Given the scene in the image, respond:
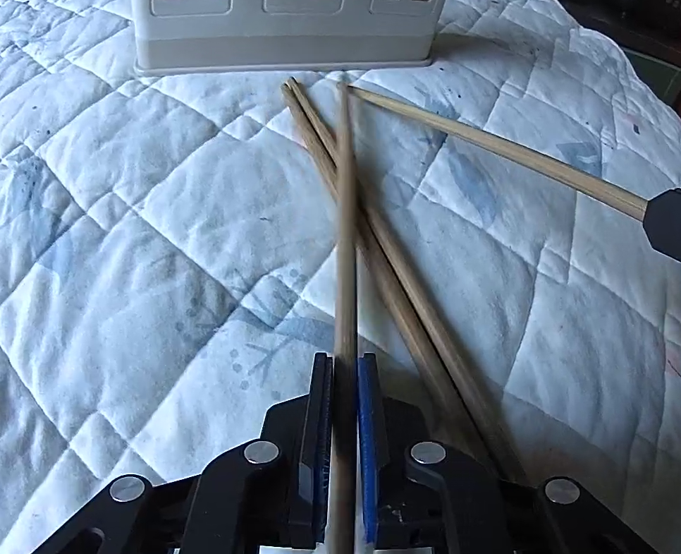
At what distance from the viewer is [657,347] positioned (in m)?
0.160

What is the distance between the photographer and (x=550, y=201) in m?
0.201

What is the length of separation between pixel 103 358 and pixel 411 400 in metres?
0.101

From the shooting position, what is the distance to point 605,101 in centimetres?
28.9

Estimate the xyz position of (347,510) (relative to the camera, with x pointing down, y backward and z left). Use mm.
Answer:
(64, -108, -2)

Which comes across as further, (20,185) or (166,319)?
(20,185)

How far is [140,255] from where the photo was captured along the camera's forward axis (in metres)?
0.149

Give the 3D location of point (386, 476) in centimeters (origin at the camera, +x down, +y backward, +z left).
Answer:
(3.8, -7.7, -0.9)

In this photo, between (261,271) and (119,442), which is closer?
(119,442)

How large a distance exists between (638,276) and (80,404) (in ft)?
0.805

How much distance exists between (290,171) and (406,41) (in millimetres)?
132

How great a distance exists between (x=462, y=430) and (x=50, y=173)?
201mm

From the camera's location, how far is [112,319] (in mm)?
133

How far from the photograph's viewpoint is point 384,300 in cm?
15.3

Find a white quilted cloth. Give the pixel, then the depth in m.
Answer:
[25,224], 0.148 m

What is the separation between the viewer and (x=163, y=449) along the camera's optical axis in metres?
0.114

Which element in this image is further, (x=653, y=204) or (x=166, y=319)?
(x=166, y=319)

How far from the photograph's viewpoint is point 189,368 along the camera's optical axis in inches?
5.09
